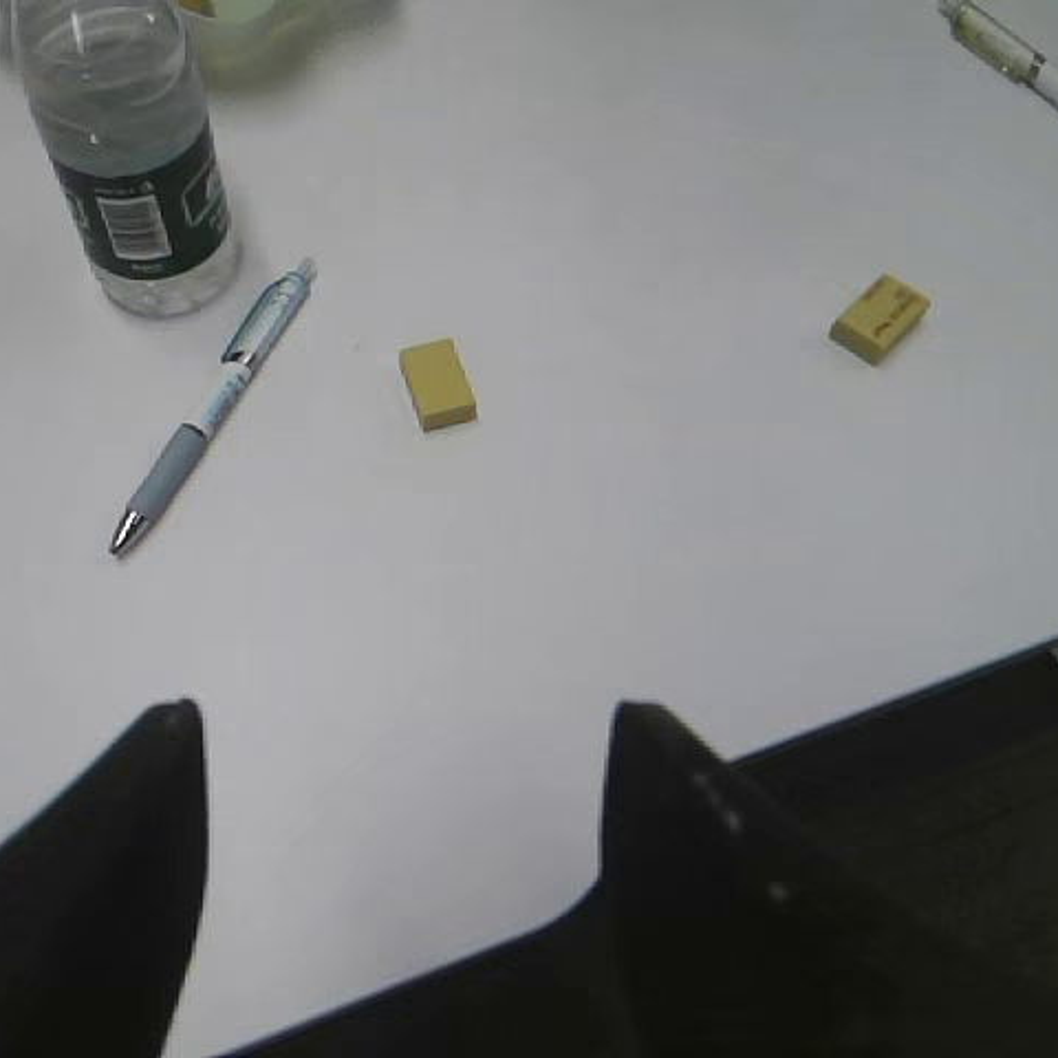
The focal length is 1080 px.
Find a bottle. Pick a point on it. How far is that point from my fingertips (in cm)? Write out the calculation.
Where the fingertips would meet: pixel (396, 776), depth ≈ 12.0 cm
Bottle: pixel (104, 67), depth ≈ 35.2 cm
Ahead = object depth − fingertip depth = 35.2 − 12.0 = 23.2 cm
Right of the fingertips ≈ -9.0 cm
Down from the fingertips ≈ -16.8 cm
Distance = √(ahead² + right² + down²) = √(23.2² + (-9.0)² + (-16.8)²) = 30.0 cm
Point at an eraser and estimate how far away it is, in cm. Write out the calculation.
Position in the image: (889, 309)
Edges: (850, 350), (909, 287)
Apparent size = √((909 − 850)² + (350 − 287)²) = 86 px
Actual size ≈ 3.4 cm
Distance from the camera = focal length × actual size / apparent size = 1080 × 3.4 / 86 = 42.7 cm
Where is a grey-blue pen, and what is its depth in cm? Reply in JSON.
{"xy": [285, 296], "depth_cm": 43.7}
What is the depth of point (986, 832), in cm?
105.6
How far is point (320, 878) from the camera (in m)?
0.33
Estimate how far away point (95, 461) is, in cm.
40.4
